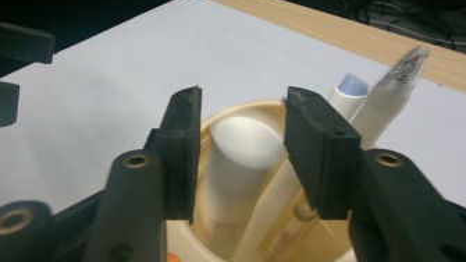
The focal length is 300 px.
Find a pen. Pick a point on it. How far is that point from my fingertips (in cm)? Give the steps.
Where the fingertips would meet: at (240, 111), depth ≈ 11.2 cm
Pen: at (387, 98), depth ≈ 9.9 cm
Ahead = object depth - fingertip depth = 9.9 - 11.2 = -1.3 cm
Right of the fingertips ≈ 4.7 cm
Down from the fingertips ≈ -0.5 cm
Straight-line distance = √(ahead² + right² + down²) = √((-1.3)² + 4.7² + (-0.5)²) = 4.9 cm
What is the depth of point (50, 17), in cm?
97.8
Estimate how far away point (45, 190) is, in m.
0.251
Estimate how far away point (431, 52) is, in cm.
35.2
